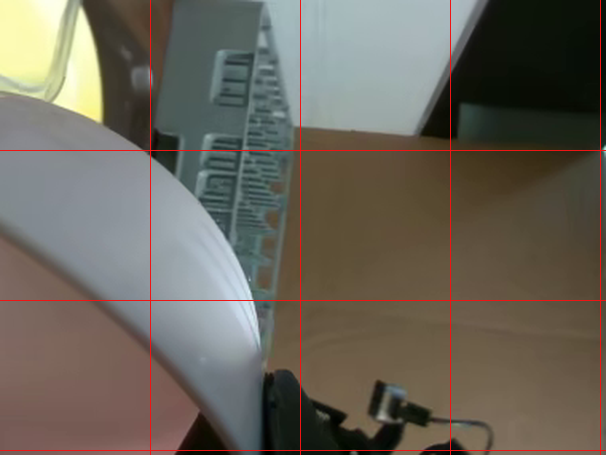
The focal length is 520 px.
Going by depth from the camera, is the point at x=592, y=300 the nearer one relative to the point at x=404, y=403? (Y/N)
N
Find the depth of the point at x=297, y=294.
Around 1.160 m.
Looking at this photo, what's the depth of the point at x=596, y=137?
It's roughly 1.153 m from the lens.
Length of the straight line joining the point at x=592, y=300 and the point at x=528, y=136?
roughly 0.365 m
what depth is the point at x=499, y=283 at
1.139 m or so.
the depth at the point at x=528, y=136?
Roughly 1.160 m.
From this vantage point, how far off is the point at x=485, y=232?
It's 1.155 m away.
